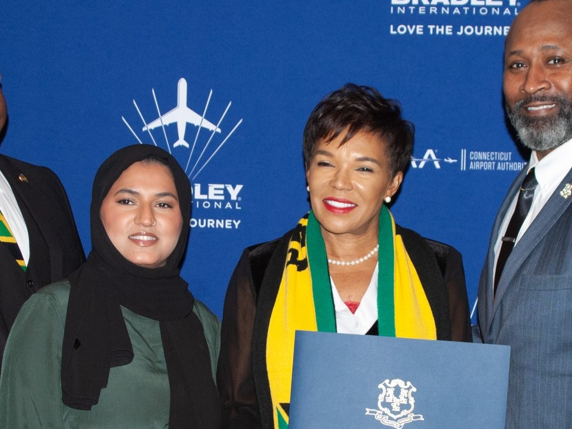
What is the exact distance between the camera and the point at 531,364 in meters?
2.02

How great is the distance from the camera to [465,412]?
1.87m

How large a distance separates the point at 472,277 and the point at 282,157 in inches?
36.9

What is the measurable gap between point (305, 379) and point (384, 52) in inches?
69.5

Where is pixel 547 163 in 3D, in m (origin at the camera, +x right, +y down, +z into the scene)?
(0.73, -0.14, 2.26)

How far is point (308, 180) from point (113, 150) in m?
1.35

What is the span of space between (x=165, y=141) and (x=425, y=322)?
1.55m

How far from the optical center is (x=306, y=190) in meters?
3.32

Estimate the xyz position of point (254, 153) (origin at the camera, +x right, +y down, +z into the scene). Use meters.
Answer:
(-0.13, -0.25, 3.33)

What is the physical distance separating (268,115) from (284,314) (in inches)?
50.9

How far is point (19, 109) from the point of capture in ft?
11.0

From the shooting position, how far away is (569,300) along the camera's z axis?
197 centimetres

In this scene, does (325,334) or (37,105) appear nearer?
(325,334)

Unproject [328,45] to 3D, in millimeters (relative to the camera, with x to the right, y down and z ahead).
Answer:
(174, -686, 3311)

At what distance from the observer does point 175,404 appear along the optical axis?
6.71 feet

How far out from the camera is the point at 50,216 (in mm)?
2643

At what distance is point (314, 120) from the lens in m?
2.33

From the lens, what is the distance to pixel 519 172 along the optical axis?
10.7 ft

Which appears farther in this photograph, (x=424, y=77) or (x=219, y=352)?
(x=424, y=77)

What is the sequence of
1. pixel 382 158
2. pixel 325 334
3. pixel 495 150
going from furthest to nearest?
1. pixel 495 150
2. pixel 382 158
3. pixel 325 334

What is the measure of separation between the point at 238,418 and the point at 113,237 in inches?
24.3

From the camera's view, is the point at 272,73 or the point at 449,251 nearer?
the point at 449,251

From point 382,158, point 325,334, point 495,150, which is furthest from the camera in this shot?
point 495,150
